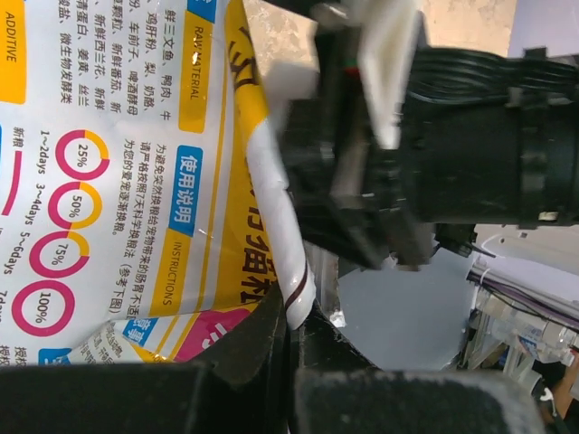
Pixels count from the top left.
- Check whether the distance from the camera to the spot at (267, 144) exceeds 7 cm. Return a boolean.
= True
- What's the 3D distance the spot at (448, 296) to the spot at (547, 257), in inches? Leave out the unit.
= 17.4
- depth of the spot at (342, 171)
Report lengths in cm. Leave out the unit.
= 10.6
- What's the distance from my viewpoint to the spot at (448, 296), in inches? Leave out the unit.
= 31.9
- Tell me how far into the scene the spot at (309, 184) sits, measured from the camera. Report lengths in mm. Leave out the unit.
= 118
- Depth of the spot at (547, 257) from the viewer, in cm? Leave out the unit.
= 39.1
